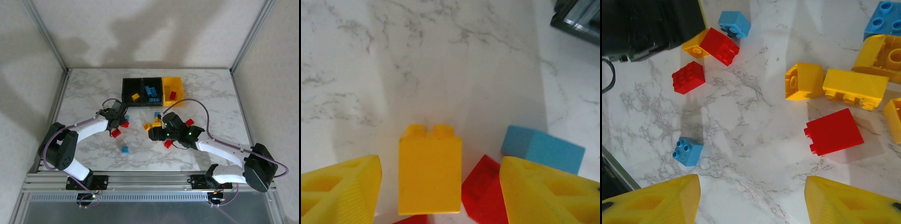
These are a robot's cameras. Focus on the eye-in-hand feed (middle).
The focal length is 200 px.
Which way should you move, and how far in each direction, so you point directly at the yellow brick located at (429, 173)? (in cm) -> left 0.5 and down 0.6
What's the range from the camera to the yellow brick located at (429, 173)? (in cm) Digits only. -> 9.8
